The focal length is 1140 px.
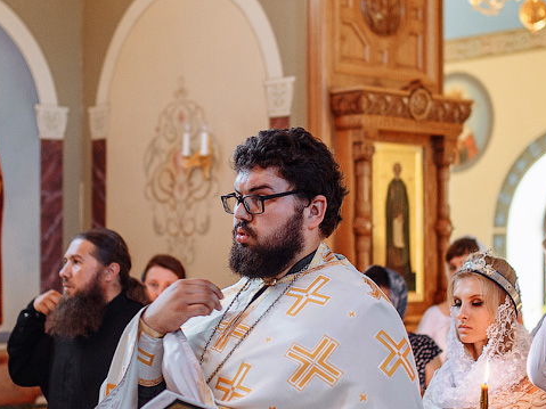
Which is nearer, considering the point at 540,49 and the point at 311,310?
the point at 311,310

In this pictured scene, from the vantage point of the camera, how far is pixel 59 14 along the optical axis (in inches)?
296

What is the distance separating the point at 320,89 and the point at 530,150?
7195mm

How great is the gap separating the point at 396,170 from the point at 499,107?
23.6 feet

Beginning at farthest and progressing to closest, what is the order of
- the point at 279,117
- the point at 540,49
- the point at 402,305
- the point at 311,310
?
1. the point at 540,49
2. the point at 279,117
3. the point at 402,305
4. the point at 311,310

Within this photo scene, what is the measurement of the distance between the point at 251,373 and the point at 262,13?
12.9ft

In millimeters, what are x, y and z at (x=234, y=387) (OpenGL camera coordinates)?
(-93, -438, -2713)

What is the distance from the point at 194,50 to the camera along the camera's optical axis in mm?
6799

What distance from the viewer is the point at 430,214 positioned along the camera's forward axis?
6.30 meters

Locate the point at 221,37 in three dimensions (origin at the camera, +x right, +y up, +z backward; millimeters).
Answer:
(-298, 972, -6626)

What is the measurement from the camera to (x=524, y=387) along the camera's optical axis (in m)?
3.56

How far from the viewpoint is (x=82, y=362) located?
4.45m

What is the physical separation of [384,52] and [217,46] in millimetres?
1028

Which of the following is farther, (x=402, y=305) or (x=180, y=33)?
(x=180, y=33)

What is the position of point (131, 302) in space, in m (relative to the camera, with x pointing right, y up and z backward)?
(-0.57, -0.39, -4.57)

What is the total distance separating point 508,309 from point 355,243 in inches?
88.7

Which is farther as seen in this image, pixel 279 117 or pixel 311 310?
pixel 279 117

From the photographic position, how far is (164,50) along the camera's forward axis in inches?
276

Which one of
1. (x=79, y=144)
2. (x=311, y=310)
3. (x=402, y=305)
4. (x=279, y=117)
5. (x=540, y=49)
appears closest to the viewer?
(x=311, y=310)

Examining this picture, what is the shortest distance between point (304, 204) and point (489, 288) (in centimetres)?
106

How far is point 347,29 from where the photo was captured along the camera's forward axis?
608 centimetres

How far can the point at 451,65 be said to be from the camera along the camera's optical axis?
13571 mm

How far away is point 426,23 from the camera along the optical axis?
6.41 m
